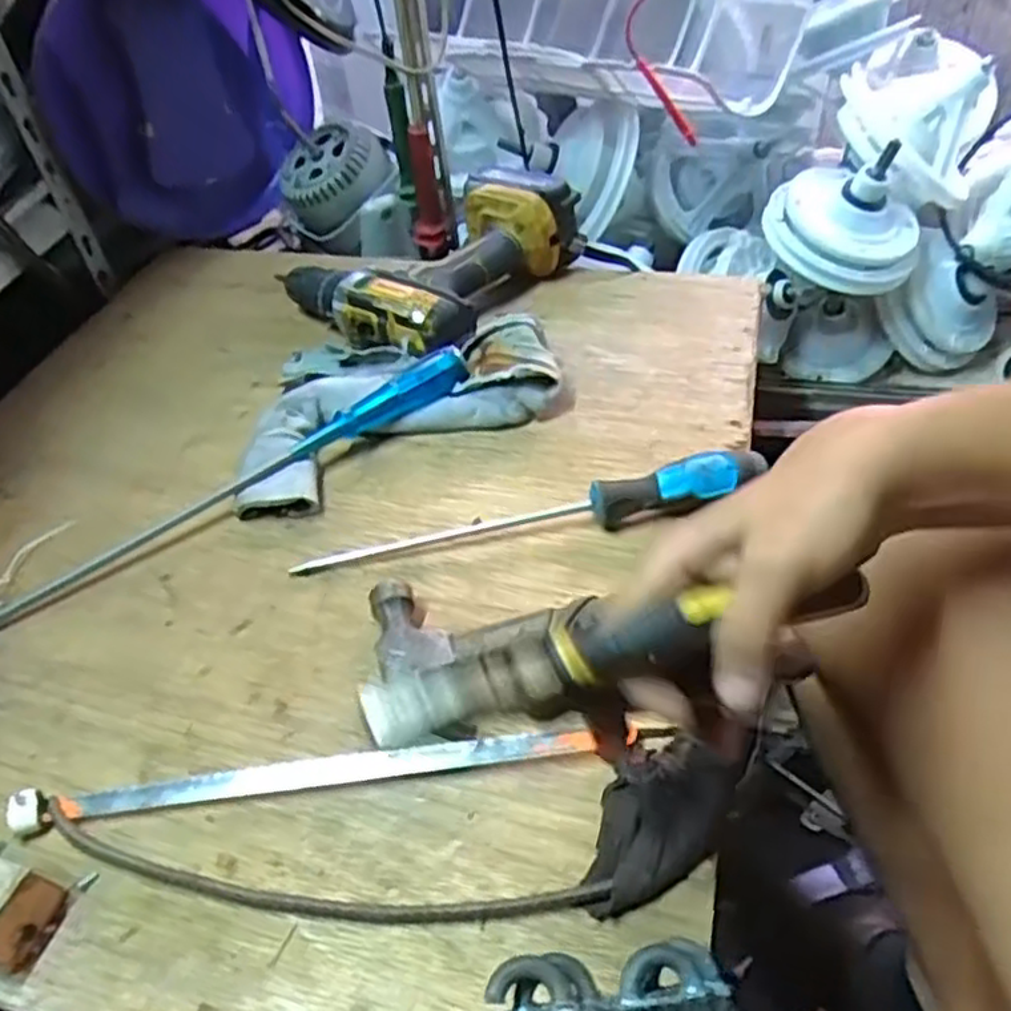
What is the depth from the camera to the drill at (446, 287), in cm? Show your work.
Edges: (316, 319), (574, 191)
Real span across the view ≈ 25.3 cm
Span in the image = √((574 - 316)² + (319 - 191)²) = 288 px
Focal length ≈ 840 px
Distance from the camera = focal length · real span / span in the image = 840 · 25.3 / 288 = 73.8 cm
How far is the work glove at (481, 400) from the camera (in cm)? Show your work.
Edges: (235, 502), (559, 363)
Real span across the view ≈ 25.3 cm
Span in the image = √((559 - 235)² + (502 - 363)²) = 353 px
Distance from the camera = focal length · real span / span in the image = 840 · 25.3 / 353 = 60.2 cm
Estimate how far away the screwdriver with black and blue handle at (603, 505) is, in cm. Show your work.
Edges: (302, 576), (756, 452)
Real span across the view ≈ 29.7 cm
Span in the image = √((756 - 302)² + (576 - 452)²) = 471 px
Distance from the camera = focal length · real span / span in the image = 840 · 29.7 / 471 = 53.0 cm
